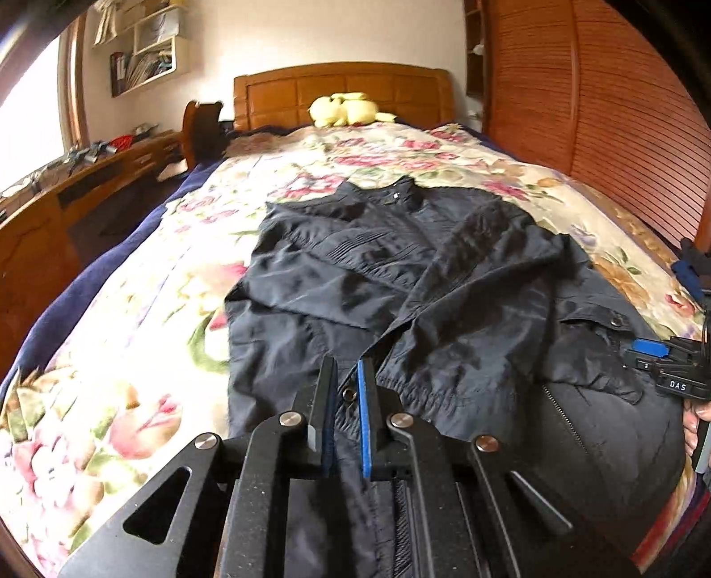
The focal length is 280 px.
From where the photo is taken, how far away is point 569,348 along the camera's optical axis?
0.197 metres

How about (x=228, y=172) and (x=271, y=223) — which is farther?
(x=228, y=172)

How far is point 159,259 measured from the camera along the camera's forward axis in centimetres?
40.3

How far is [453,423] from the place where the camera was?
0.166 metres

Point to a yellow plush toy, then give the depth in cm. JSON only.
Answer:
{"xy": [343, 108], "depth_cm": 128.2}

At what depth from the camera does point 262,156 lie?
1049 mm

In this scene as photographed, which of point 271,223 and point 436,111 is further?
point 436,111

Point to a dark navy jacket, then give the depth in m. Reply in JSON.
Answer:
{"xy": [401, 276], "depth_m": 0.311}

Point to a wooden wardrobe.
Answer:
(602,111)

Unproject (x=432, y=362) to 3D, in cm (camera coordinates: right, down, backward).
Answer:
(6.1, 5.8, -20.7)

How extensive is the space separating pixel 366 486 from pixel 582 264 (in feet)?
1.430

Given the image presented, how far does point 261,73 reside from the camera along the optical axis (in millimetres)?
1285

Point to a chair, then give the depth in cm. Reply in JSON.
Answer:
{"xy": [204, 128], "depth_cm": 98.5}

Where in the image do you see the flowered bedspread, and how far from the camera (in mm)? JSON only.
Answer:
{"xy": [146, 312], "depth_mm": 292}

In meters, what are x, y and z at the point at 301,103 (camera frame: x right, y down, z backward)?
(-0.328, -1.156, -1.417)

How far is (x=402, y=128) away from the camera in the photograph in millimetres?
1303

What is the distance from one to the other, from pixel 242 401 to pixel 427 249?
28.9cm

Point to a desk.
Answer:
(66, 187)

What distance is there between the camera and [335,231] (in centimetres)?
36.1

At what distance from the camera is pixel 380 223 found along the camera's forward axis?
1.431 ft

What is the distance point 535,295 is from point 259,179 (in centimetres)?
78.3

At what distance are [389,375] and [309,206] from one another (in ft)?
1.103

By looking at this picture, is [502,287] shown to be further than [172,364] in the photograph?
Yes
